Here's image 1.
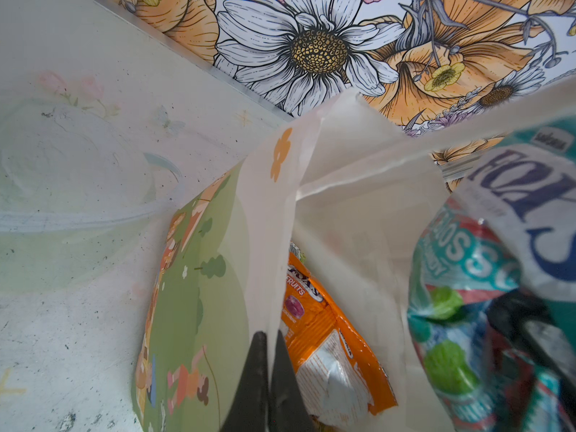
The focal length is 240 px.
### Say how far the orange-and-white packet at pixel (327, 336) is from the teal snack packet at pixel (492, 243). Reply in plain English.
My estimate is 13.1 centimeters.

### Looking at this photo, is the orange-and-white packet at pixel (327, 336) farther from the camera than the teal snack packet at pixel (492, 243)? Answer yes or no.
Yes.

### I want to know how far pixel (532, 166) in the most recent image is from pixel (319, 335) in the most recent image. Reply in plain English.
The distance is about 14.9 centimeters.

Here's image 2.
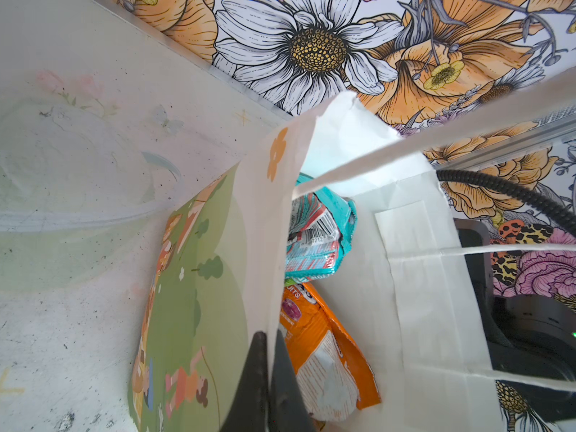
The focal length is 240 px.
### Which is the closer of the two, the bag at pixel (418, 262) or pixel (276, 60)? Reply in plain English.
The bag at pixel (418, 262) is in front.

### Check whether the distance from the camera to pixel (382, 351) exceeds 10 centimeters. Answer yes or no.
Yes.

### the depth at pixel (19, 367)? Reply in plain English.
Roughly 19.4 centimeters from the viewpoint.

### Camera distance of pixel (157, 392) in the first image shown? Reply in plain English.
16.9 centimeters.

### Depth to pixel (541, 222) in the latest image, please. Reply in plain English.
Roughly 62.2 centimeters from the viewpoint.

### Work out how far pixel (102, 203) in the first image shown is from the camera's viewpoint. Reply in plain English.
Somewhere near 26.1 centimeters.

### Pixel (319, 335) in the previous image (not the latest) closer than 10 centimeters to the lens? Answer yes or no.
No.

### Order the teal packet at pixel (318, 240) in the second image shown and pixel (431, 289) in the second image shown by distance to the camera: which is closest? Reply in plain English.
The teal packet at pixel (318, 240) in the second image shown, by the look of it.

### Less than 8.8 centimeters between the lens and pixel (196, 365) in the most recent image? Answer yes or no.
No.

